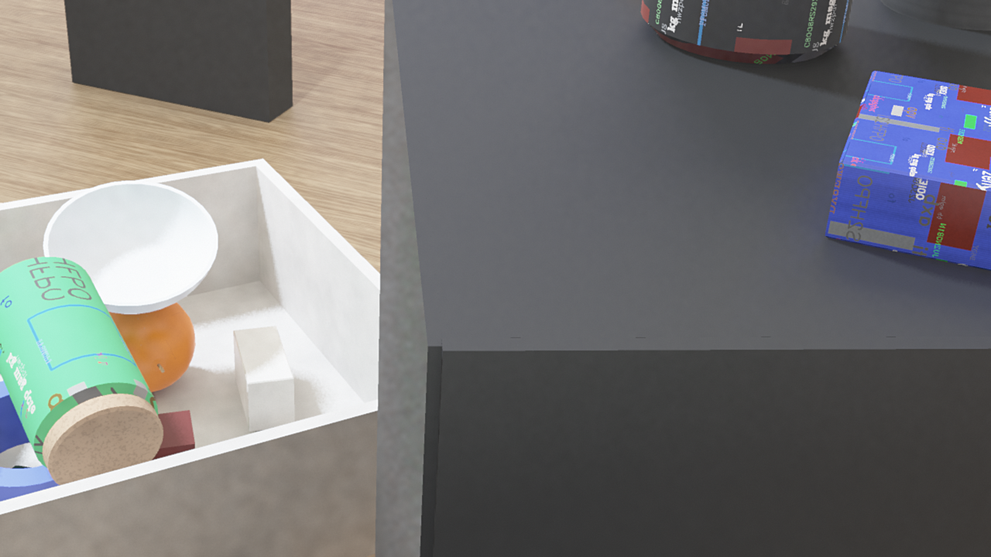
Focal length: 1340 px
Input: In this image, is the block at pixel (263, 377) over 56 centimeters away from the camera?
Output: yep
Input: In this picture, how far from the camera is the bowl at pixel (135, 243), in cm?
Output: 107.7 centimeters
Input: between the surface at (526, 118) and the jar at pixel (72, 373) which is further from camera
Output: the jar at pixel (72, 373)
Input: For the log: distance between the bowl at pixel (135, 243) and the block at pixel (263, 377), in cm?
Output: 16.2 centimeters
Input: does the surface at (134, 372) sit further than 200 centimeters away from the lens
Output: nope
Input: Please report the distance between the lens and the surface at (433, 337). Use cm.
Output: 33.2 centimeters
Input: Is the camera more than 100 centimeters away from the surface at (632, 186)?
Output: nope
